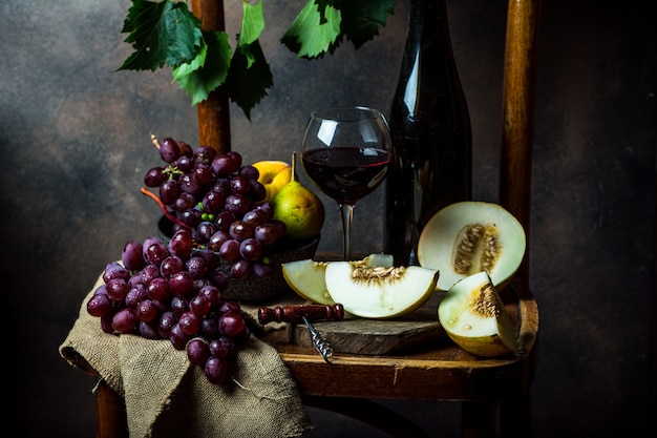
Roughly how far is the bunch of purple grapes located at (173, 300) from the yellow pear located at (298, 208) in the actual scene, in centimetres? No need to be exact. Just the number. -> 17
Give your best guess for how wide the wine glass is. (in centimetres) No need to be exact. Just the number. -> 8
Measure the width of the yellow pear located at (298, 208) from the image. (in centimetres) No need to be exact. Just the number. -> 5
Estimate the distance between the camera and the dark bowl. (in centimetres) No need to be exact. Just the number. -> 121
